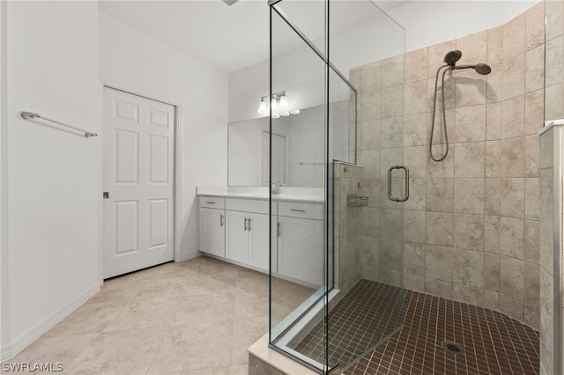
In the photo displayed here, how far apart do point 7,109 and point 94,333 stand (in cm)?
144

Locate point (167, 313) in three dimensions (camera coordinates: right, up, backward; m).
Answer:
(-0.85, -0.95, -1.80)

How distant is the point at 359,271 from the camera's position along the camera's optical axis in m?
1.45

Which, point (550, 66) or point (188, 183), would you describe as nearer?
point (550, 66)

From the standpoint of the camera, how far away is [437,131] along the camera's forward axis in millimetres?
1969

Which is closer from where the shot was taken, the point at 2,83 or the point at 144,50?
the point at 2,83

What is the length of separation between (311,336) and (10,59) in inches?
88.3

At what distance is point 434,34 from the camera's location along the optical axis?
2.02 metres

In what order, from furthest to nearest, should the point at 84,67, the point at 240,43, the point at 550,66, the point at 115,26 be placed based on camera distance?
the point at 240,43 > the point at 115,26 > the point at 84,67 > the point at 550,66

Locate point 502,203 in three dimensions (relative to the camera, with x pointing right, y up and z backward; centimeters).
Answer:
(158, -12, -172)

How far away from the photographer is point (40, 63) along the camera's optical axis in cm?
159

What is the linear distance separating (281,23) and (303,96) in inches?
15.0

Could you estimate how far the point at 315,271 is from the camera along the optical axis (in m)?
1.19

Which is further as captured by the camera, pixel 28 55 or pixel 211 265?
pixel 211 265

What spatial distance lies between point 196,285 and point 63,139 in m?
1.60

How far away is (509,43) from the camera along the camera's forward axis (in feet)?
5.56

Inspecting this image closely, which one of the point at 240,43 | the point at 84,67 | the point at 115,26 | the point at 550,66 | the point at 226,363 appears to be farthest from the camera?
the point at 240,43

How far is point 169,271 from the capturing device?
8.74ft

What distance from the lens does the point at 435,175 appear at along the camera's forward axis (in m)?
1.99

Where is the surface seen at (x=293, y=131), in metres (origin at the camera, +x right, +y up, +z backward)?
(0.06, 0.30, -1.28)

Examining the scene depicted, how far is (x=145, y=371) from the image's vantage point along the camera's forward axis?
125 cm

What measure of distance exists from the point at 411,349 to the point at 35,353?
2123 mm

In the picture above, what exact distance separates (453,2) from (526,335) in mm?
2445
